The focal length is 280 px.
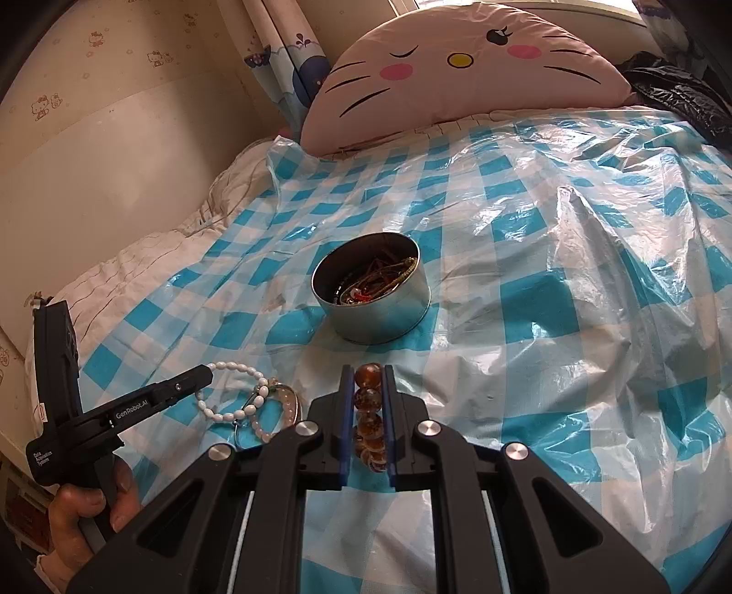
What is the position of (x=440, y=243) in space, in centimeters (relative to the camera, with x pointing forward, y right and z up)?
(28.9, 7.7, 6.8)

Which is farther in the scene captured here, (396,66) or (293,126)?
(293,126)

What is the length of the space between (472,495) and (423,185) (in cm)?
47.0

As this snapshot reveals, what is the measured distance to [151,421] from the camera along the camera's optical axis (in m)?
0.235

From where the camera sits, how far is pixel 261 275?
391mm

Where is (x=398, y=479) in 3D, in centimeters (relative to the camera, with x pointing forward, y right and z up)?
(6.3, 0.8, -4.5)

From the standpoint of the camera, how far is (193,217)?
0.734 metres

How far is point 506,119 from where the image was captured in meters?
0.541

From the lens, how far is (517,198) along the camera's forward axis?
28.5 centimetres

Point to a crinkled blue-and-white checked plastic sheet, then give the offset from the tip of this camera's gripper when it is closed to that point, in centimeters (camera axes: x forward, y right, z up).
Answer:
(572, 283), offset (3.8, 15.0, 5.4)

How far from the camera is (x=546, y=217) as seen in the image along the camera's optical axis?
0.223 m

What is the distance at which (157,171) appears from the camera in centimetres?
64.6

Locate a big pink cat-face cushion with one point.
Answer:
(462, 69)

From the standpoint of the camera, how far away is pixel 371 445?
0.112 metres

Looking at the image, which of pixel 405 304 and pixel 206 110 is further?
pixel 206 110

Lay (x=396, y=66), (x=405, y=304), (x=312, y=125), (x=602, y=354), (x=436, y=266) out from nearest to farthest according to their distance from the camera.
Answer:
1. (x=602, y=354)
2. (x=405, y=304)
3. (x=436, y=266)
4. (x=396, y=66)
5. (x=312, y=125)

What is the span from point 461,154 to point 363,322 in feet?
1.547

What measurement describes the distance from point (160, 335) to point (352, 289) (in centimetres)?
30.0

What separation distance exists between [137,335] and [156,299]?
0.079 metres
